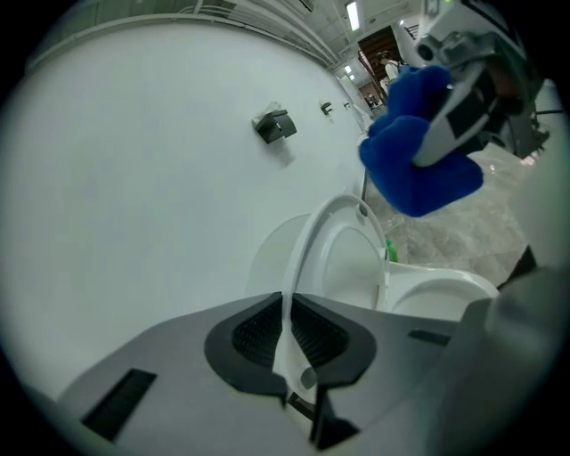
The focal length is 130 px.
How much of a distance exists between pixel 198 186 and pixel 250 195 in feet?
0.614

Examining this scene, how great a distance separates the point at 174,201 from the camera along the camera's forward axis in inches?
12.84

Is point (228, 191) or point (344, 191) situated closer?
point (228, 191)

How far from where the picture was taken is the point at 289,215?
0.603 metres

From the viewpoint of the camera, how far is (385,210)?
113.8 centimetres

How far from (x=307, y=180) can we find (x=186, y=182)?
1.949ft

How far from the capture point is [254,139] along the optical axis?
53.8 centimetres

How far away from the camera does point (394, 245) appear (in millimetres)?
844

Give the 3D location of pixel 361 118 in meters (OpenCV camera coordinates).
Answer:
(1.779, -2.562, 2.382)

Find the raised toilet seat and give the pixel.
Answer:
(343, 214)

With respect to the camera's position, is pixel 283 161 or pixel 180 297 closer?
pixel 180 297

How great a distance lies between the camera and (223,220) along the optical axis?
41.6 centimetres

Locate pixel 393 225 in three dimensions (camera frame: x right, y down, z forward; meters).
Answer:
(0.926, -0.013, 0.972)

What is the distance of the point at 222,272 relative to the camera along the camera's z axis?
386 mm

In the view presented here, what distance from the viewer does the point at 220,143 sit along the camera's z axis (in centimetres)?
43.6

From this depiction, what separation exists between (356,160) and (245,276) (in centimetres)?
183.7

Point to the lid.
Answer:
(266, 259)

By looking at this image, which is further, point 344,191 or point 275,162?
point 344,191

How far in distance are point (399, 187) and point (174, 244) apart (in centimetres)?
46.1
